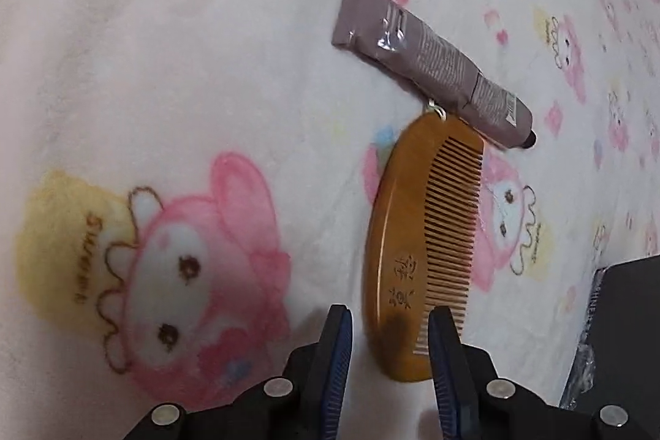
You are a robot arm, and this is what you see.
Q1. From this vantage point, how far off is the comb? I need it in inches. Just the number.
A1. 5.6

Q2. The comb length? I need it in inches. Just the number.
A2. 4.3

